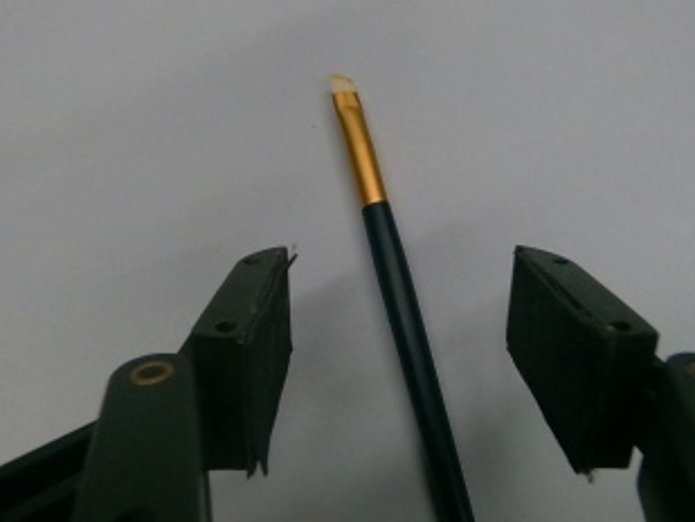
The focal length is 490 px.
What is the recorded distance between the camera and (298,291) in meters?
0.12

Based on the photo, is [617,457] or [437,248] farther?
[437,248]

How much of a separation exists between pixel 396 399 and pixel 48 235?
101 mm

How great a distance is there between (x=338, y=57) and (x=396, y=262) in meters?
0.07

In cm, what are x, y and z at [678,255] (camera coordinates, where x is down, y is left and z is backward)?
(-0.1, -8.5, -12.4)

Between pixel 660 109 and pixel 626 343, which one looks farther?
pixel 660 109

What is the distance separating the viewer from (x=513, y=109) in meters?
0.14

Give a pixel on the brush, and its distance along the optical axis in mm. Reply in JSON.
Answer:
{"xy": [401, 313], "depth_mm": 118}

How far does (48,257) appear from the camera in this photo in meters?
0.13

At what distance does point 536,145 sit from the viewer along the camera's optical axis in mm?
134

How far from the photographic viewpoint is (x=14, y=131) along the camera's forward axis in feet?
0.46

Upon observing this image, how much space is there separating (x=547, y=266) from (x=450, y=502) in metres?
0.06

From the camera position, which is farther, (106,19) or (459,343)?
(106,19)

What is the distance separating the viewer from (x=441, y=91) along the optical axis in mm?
140

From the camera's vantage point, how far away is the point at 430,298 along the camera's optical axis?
122 millimetres

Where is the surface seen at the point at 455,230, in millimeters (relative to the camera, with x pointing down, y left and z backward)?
(-8, -28, -127)

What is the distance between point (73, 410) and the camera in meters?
0.12
